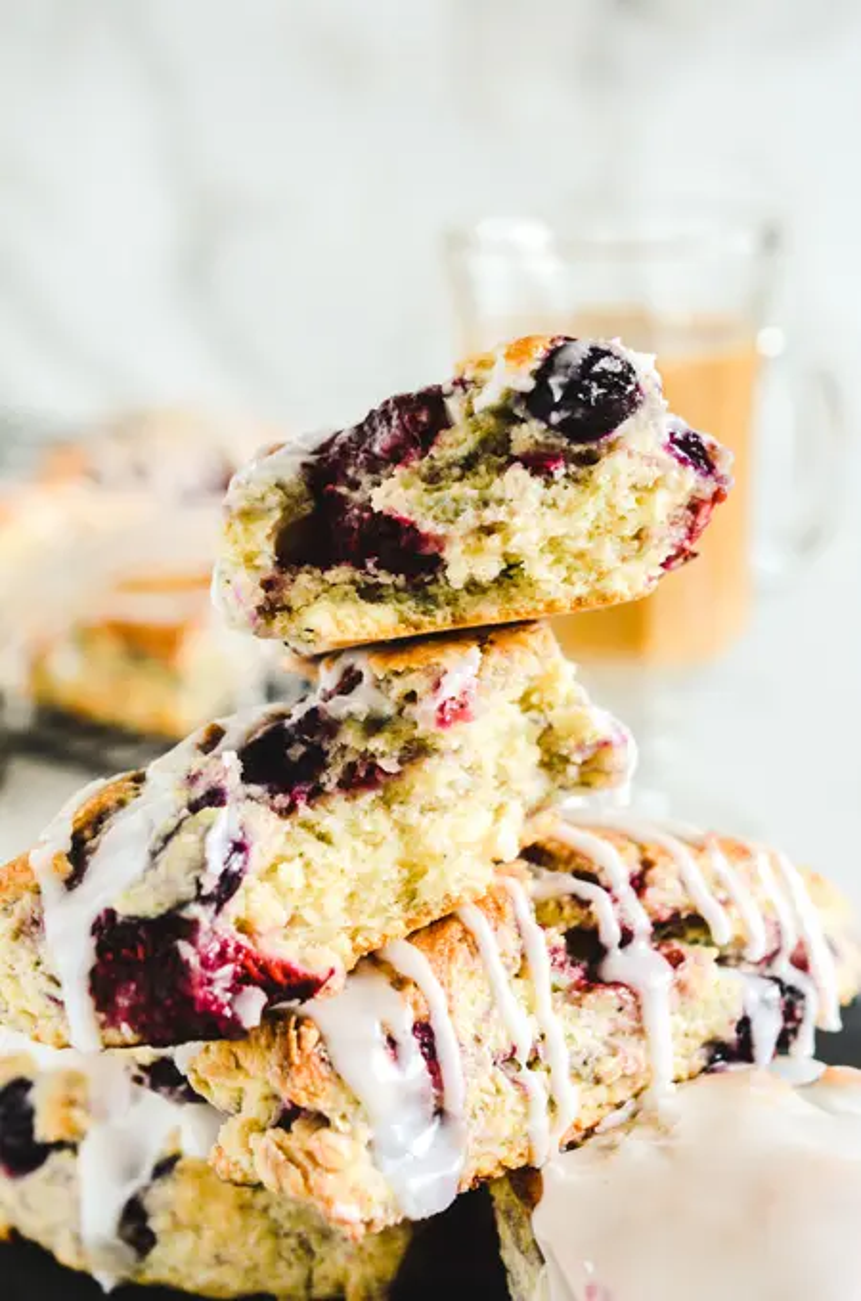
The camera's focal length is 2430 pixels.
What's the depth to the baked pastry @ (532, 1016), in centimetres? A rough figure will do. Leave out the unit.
34

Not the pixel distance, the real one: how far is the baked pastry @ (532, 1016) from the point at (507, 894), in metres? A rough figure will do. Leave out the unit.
0.02

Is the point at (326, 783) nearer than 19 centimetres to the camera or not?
Nope.

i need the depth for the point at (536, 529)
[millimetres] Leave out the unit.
331

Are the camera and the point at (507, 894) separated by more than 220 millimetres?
Yep.

